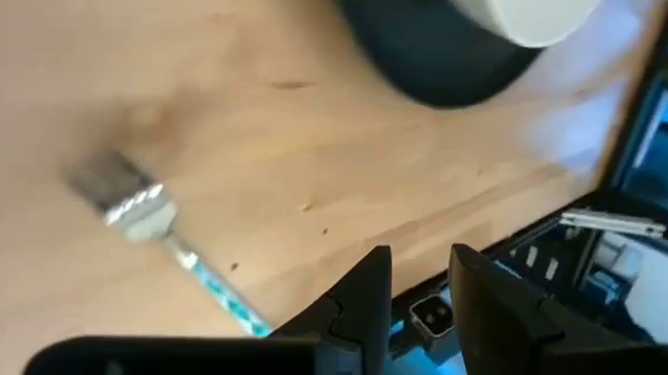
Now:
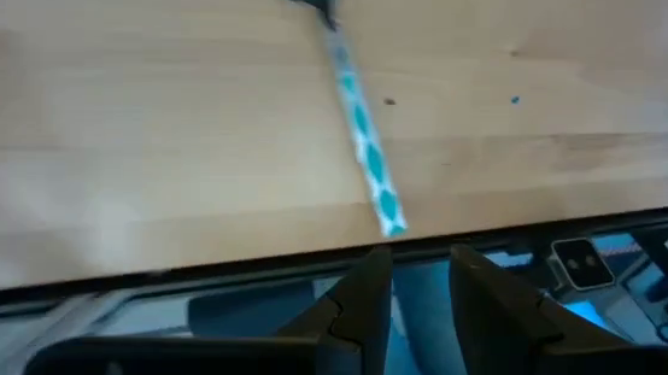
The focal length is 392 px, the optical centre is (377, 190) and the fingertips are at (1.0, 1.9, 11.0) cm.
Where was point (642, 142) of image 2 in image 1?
[434, 218]
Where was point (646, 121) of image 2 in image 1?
[427, 206]
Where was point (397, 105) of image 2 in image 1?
[240, 265]
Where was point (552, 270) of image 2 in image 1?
[417, 328]
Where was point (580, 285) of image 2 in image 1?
[437, 333]
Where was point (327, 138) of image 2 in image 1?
[197, 306]
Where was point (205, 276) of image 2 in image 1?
out of view
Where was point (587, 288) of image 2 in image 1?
[443, 334]
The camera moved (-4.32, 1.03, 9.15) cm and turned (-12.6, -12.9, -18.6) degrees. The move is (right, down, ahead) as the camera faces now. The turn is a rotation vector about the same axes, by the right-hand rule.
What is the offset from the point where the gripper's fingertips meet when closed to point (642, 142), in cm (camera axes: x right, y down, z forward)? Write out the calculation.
Same point in image 1: (434, 218)
Lens distortion: small
Corrected for the turn = (434, 218) rotated by (12.6, 12.9, 18.6) degrees = (529, 164)
Disparity in x = 529 - 642 = -113 px
Pixels from centre = 529 - 377 = 152 px
Depth = (focal length * move right - pixels from centre * move ahead) / disparity = (392 * (-4.32) - 152 * 9.15) / (-113) = (-1693.44 - 1390.8) / (-113) = -3084.24 / (-113) = 27.3 cm
Right of the camera: about 18.7 cm
Down from the camera: about -3.4 cm
From the fingertips = (right, down, depth) - fingertips = (18.7, -3.4, 27.3) - (1.0, 1.9, 11.0) = (17.7, -5.3, 16.3) cm
Between the fingers? no
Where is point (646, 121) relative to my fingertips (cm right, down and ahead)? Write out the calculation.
Same point in image 1: (427, 206)
Lens distortion: small
Corrected for the turn = (427, 206) rotated by (12.6, 12.9, 18.6) degrees = (527, 150)
Disparity in x = 527 - 646 = -119 px
Pixels from centre = 527 - 377 = 150 px
Depth = (focal length * move right - pixels from centre * move ahead) / disparity = (392 * (-4.32) - 150 * 9.15) / (-119) = (-1693.44 - 1372.5) / (-119) = -3065.94 / (-119) = 25.8 cm
Right of the camera: about 18.0 cm
Down from the camera: about -4.6 cm
From the fingertips = (right, down, depth) - fingertips = (18.0, -4.6, 25.8) - (1.0, 1.9, 11.0) = (17.0, -6.5, 14.8) cm
Between the fingers? no
